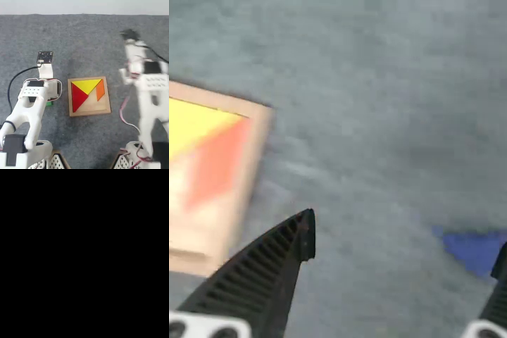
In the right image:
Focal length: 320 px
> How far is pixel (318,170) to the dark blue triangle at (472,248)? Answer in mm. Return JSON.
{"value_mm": 125}
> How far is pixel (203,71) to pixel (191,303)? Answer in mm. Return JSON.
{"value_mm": 174}
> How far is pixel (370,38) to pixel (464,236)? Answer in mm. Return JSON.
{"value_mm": 156}
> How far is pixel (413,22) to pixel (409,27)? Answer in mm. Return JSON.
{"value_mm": 5}
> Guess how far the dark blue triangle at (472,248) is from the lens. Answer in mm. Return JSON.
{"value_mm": 231}
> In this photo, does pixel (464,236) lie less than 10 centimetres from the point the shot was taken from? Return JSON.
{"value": false}
